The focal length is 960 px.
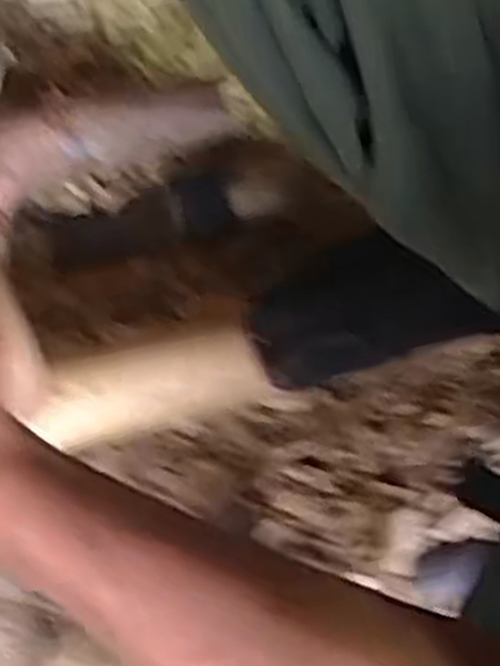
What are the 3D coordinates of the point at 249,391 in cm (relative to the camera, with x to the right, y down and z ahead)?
(0.0, 3.7, 65.3)

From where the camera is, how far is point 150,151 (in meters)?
0.746

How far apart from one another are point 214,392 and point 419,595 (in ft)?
0.680

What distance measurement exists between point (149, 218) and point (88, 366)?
0.165 metres

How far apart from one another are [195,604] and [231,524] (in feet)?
1.203

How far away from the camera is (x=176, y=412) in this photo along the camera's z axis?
25.61 inches

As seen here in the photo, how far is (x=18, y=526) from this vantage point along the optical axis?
337 mm

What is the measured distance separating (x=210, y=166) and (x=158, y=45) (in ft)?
0.440

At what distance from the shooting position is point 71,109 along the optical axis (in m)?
0.717

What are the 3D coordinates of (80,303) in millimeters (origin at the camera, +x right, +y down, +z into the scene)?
(-130, -25, 748)

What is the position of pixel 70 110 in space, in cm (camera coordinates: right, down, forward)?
(-13.6, -16.9, 71.7)

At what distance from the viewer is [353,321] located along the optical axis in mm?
627

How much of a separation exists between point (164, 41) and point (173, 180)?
0.138 m

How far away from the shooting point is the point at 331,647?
33.2 centimetres

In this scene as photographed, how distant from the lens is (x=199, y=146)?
2.457 ft

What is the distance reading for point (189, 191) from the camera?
750mm

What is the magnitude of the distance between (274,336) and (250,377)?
0.037m

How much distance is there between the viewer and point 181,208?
2.455 ft
